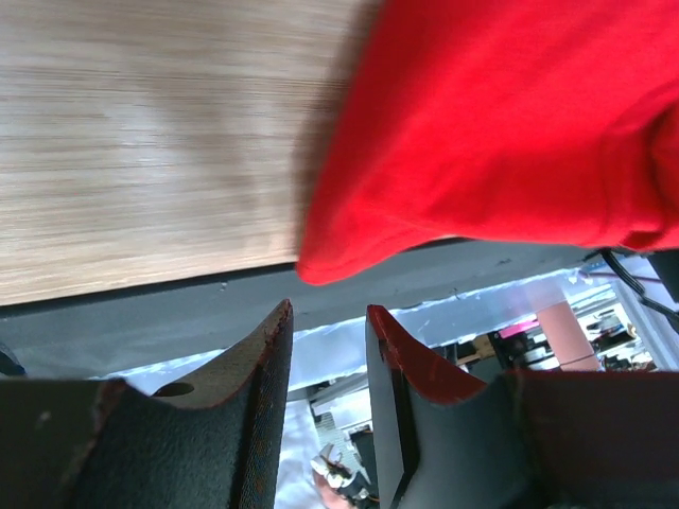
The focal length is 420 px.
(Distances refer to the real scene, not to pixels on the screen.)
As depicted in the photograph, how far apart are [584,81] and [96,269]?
0.154 m

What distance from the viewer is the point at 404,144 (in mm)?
108

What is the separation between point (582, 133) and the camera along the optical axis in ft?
0.454

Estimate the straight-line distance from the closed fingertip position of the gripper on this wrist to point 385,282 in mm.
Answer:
101

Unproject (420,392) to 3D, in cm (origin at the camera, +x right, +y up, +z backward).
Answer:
(1.2, -2.1, -6.4)

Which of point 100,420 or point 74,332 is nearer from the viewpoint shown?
point 100,420

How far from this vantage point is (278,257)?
17.0 centimetres

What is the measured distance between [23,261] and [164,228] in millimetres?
38

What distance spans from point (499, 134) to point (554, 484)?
0.110 metres

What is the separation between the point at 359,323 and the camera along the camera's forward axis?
33.2cm

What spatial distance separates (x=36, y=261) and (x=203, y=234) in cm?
4.6

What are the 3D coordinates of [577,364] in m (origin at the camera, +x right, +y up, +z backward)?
(0.422, -0.191, -0.735)

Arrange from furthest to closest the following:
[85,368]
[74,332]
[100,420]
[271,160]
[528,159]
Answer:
[85,368] → [74,332] → [528,159] → [271,160] → [100,420]

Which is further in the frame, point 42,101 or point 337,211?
point 337,211

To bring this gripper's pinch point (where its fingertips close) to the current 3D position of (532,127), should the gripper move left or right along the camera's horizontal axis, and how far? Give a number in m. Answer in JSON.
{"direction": "right", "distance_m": 0.061}

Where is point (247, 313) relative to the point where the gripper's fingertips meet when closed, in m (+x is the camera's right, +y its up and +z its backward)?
(-0.044, -0.011, -0.065)

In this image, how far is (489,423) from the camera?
1.62 inches

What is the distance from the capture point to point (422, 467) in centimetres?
6.1

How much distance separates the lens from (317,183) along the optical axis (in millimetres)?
125

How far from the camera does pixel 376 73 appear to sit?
8.8 cm

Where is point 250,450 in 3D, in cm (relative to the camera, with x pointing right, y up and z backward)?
(-1.5, -3.3, -7.0)

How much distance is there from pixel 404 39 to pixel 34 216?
0.094 meters

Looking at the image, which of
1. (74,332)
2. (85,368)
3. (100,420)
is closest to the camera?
(100,420)

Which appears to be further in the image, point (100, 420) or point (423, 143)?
point (423, 143)

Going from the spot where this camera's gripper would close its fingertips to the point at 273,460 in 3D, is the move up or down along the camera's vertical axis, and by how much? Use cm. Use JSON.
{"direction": "down", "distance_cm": 2.9}

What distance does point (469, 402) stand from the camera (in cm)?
4.3

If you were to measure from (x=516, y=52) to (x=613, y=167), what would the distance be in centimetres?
9.2
